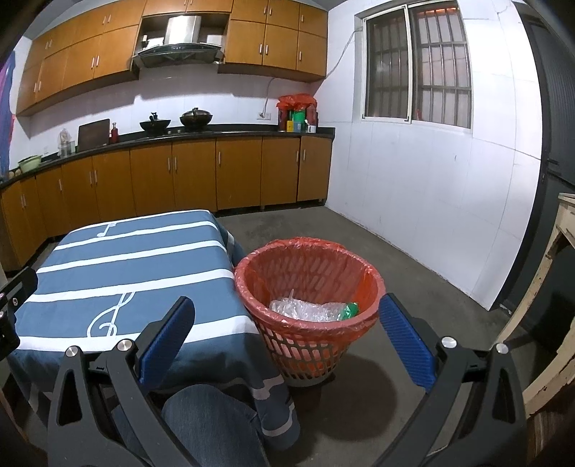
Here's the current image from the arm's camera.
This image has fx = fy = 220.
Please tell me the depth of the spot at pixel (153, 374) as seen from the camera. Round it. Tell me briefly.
The spot at pixel (153, 374) sits 6cm from the camera.
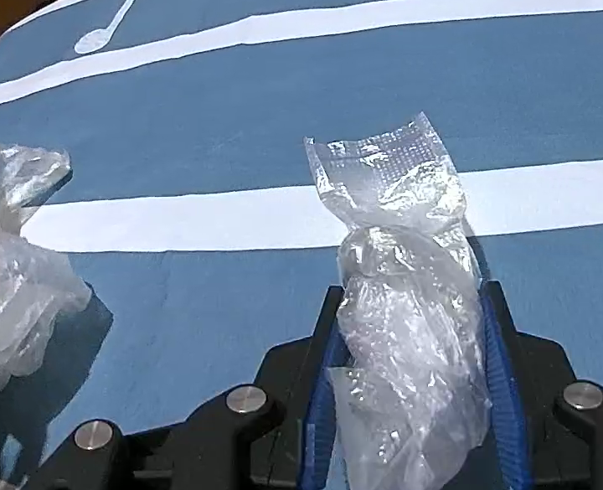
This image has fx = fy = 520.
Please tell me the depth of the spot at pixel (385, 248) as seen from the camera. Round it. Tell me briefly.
The spot at pixel (385, 248) sits 11cm from the camera.
